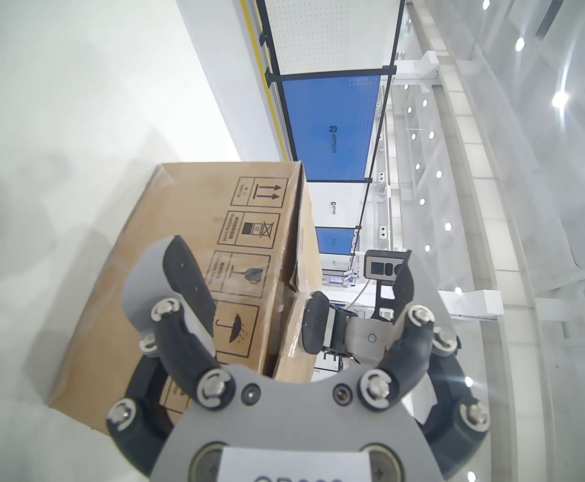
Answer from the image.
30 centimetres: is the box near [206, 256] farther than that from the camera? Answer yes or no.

no

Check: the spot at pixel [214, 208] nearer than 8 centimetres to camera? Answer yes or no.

no

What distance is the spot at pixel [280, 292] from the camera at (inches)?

6.6

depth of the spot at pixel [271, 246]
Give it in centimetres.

17.3

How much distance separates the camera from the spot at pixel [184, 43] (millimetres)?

257

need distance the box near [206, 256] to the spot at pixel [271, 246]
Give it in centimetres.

5.4

